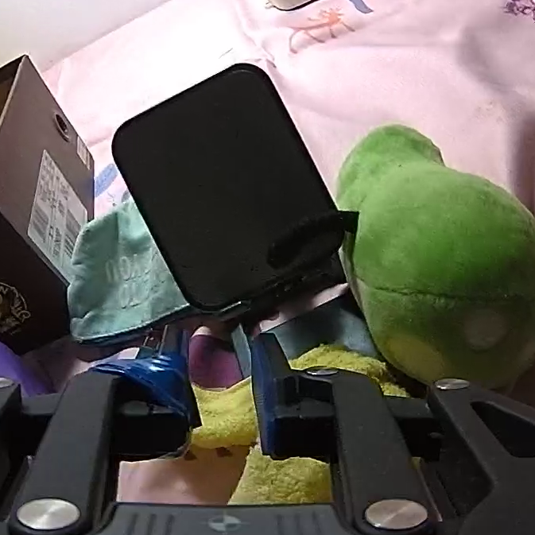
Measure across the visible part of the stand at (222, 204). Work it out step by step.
True size: about 7.1 cm
Edge pixels: (153, 241), (311, 159)
Size in pixels = sqrt((311 - 153)^2 + (241 - 159)^2) = 178 px
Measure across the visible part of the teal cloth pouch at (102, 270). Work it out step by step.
True size: about 6.8 cm
Edge pixels: (80, 231), (140, 335)
Size in pixels = sqrt((140 - 80)^2 + (335 - 231)^2) = 120 px
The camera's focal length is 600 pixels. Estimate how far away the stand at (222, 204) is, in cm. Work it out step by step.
Distance from the camera = focal length * true size / size in pixels = 600 * 7.1 / 178 = 23.9 cm
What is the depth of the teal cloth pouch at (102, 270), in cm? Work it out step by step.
Distance from the camera = focal length * true size / size in pixels = 600 * 6.8 / 120 = 34.0 cm
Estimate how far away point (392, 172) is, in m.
0.23
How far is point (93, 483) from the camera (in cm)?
6.3
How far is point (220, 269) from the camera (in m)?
0.23
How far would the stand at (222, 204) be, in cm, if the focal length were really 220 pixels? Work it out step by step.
Distance from the camera = focal length * true size / size in pixels = 220 * 7.1 / 178 = 8.8 cm
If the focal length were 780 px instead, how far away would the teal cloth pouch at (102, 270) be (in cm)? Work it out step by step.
Distance from the camera = focal length * true size / size in pixels = 780 * 6.8 / 120 = 44.2 cm
